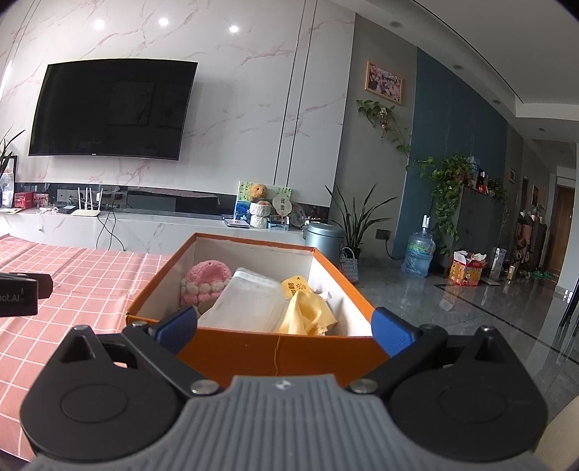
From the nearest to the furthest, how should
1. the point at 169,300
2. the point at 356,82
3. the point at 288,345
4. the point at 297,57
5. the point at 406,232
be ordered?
the point at 288,345
the point at 169,300
the point at 297,57
the point at 356,82
the point at 406,232

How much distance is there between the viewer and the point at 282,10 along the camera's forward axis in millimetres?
1563

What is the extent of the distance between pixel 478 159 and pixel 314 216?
2.238 m

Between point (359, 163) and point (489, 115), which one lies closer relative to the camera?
point (359, 163)

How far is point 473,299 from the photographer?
186.4cm

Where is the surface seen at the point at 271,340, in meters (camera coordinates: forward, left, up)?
(0.178, 0.011, -0.065)

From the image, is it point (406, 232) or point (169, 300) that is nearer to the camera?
point (169, 300)

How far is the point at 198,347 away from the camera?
6.76 inches

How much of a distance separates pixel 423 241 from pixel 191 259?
2.304m

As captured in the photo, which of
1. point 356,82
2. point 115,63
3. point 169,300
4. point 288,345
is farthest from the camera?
point 356,82

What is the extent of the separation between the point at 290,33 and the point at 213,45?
0.609m

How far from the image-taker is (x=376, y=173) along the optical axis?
7.201 feet

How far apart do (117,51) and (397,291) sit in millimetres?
2728

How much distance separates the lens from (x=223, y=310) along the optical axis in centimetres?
27.5

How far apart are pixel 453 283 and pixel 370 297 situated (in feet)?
3.834

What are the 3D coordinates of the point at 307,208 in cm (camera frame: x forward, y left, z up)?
(206.8, -15.5, 27.7)

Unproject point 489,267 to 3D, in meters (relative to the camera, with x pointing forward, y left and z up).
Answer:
(2.617, -2.471, -0.278)

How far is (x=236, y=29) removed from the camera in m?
1.522

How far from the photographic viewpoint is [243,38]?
1.561 meters

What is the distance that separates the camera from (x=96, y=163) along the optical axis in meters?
1.473

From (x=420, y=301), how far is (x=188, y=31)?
2.576 meters

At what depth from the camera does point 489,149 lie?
268.9 cm
